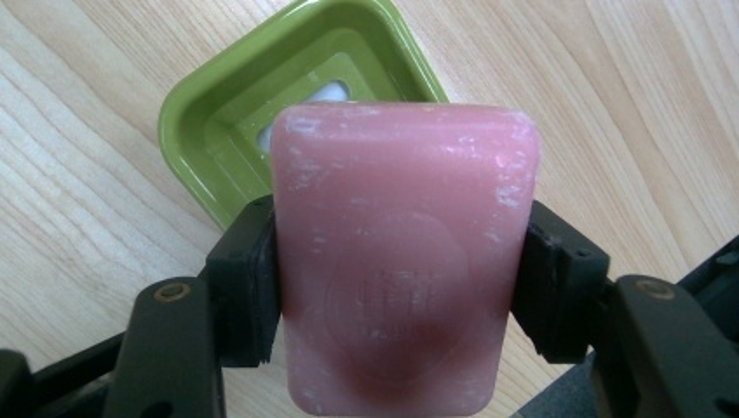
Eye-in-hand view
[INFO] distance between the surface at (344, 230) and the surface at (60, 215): 144 mm
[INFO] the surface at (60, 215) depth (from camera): 153 mm
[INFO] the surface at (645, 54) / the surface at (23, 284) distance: 290 mm
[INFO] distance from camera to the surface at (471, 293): 79 mm
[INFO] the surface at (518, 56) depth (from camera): 165 mm
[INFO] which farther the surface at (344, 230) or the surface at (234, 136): the surface at (234, 136)
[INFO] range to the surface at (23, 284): 157 mm
